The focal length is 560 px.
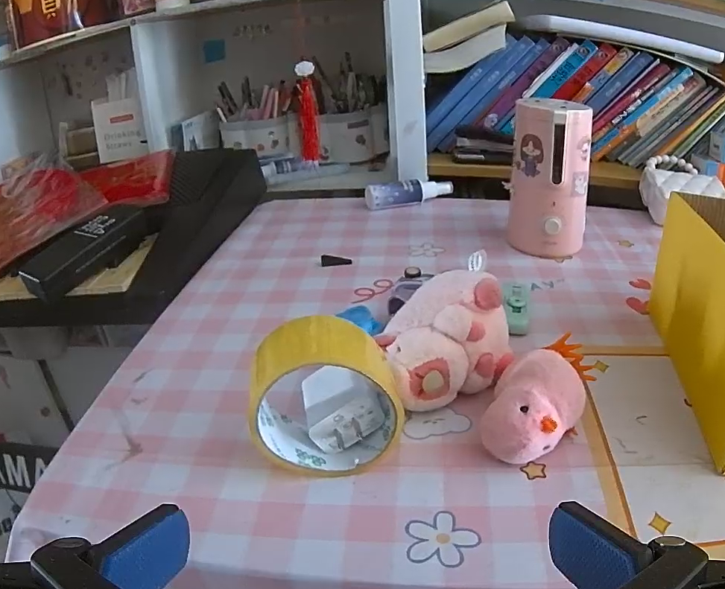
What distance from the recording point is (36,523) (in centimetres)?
28.8

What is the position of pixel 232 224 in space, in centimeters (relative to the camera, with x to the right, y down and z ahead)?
(-16.6, -9.2, 70.1)

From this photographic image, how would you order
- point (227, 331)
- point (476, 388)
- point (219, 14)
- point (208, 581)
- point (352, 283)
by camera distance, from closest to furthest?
1. point (208, 581)
2. point (476, 388)
3. point (227, 331)
4. point (352, 283)
5. point (219, 14)

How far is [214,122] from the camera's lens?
39.01 inches

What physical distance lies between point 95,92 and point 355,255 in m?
0.83

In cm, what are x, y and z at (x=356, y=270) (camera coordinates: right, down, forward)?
(-0.6, -2.4, 56.8)

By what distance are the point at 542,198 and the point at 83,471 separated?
1.601ft

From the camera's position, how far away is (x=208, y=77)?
100.4 cm

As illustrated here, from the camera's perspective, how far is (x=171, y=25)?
2.813 feet

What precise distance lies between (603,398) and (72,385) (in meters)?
1.11

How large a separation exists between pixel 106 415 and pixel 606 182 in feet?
2.29

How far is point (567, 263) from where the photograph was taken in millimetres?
569

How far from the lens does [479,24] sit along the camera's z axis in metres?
0.71

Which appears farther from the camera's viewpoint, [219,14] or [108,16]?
[219,14]

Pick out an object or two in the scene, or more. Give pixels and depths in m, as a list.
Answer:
- pink chick plush [533, 406]: 0.304 m
- spray bottle [407, 193]: 0.726 m
- pink humidifier [548, 176]: 0.537 m
- pink pig plush [448, 336]: 0.352 m
- white charger plug [337, 415]: 0.319 m
- black keyboard [185, 232]: 0.626 m

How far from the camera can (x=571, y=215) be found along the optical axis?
1.827ft

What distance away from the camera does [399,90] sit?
0.71 meters

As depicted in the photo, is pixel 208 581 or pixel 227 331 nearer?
pixel 208 581
